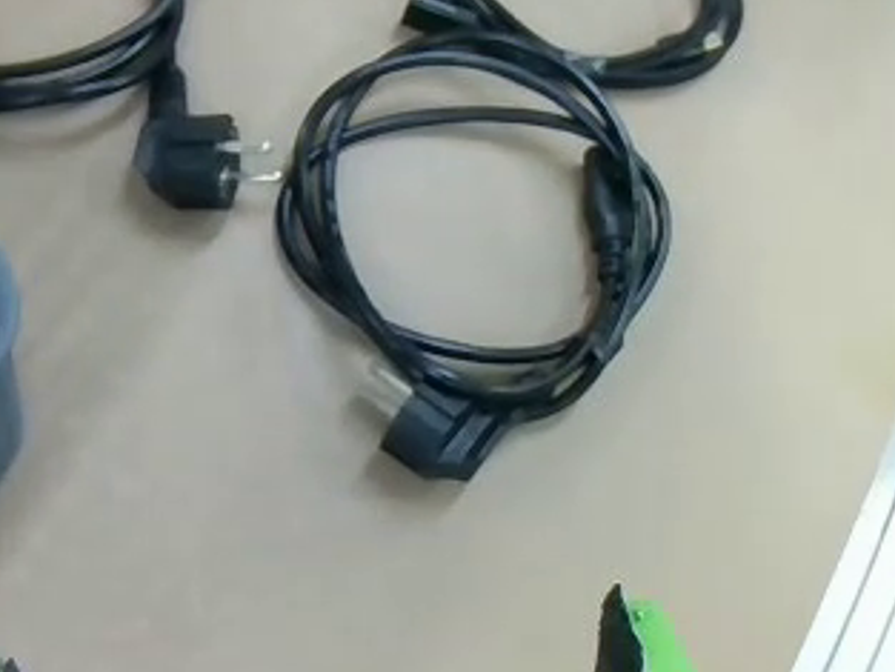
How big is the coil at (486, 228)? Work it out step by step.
Real span ≈ 15.8 cm
Edges: (356, 72), (605, 370)
Span in pixels = √((605 − 356)² + (370 − 72)²) = 388 px
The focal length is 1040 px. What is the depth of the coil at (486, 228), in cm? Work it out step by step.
Depth = focal length × real span / span in pixels = 1040 × 15.8 / 388 = 42.4 cm
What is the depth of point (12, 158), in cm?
39.3
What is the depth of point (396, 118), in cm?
42.1
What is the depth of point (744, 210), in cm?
44.8
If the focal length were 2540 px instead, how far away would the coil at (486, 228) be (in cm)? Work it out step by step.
Depth = focal length × real span / span in pixels = 2540 × 15.8 / 388 = 103.4 cm
